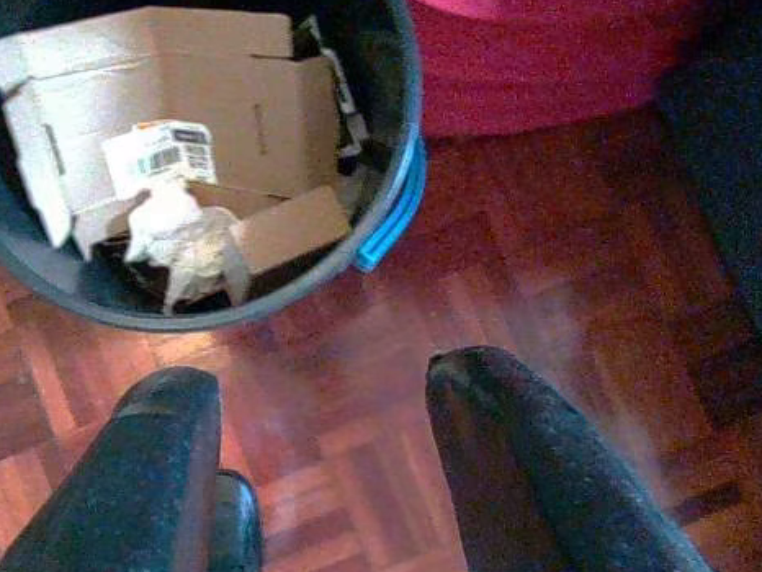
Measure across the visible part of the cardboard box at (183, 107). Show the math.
Real span ~ 20.4 cm
Edges: (18, 154), (329, 67)
Span in the image = sqrt((329 - 18)**2 + (154 - 67)**2) = 323 px
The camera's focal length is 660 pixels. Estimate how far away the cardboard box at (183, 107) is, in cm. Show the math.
Depth = focal length * real span / span in the image = 660 * 20.4 / 323 = 41.7 cm
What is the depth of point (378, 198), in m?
0.375
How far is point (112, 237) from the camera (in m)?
0.463
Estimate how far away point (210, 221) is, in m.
0.458
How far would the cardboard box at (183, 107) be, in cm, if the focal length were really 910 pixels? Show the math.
Depth = focal length * real span / span in the image = 910 * 20.4 / 323 = 57.5 cm
